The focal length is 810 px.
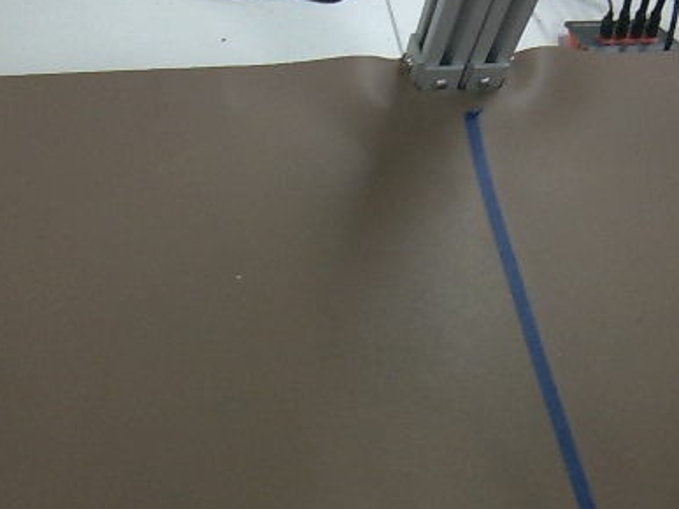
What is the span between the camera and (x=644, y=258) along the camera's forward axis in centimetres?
52.9

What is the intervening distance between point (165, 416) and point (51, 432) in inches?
2.28

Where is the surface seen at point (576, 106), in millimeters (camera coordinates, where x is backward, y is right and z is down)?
(-580, 169, -106)

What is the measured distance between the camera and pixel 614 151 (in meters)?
0.57

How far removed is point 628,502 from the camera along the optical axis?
17.77 inches

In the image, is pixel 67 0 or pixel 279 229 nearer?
pixel 279 229

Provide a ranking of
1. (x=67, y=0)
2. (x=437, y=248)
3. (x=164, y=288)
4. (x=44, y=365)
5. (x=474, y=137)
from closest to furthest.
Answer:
(x=44, y=365), (x=164, y=288), (x=437, y=248), (x=474, y=137), (x=67, y=0)

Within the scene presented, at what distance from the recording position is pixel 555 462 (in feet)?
1.50

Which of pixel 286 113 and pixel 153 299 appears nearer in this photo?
pixel 153 299

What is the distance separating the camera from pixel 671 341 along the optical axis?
504 mm

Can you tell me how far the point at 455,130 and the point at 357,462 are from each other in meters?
0.24

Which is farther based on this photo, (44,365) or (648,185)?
(648,185)

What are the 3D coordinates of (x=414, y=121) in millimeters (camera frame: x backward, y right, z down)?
(-552, 51, -89)

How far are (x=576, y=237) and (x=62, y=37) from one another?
1.427ft

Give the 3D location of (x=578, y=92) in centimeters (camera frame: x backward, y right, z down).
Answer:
(-58.6, 17.2, -11.7)

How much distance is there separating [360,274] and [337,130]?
0.10 meters

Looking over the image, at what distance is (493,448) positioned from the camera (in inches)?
17.95

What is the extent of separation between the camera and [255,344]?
0.47 metres

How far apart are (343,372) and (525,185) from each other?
0.605ft

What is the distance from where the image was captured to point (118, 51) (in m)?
0.68

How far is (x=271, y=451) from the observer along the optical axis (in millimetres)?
439

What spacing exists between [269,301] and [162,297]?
6.1 cm

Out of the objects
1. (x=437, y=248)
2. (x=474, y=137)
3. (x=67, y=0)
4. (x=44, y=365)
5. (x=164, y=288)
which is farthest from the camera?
(x=67, y=0)
